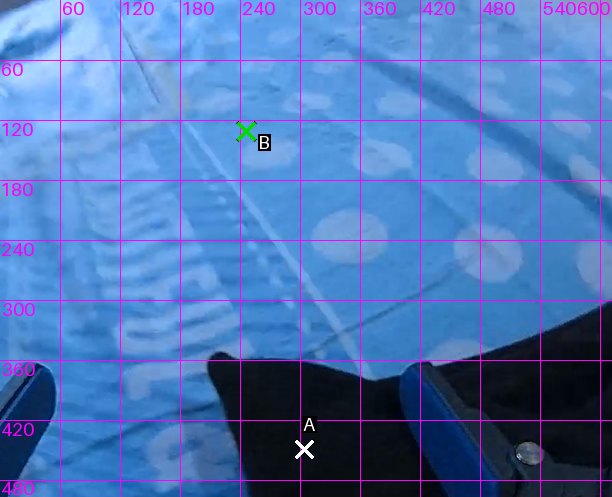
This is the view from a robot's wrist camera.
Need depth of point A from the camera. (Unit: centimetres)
9.6 cm.
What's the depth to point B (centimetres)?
23.4 cm.
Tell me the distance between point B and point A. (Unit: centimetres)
18.5 cm.
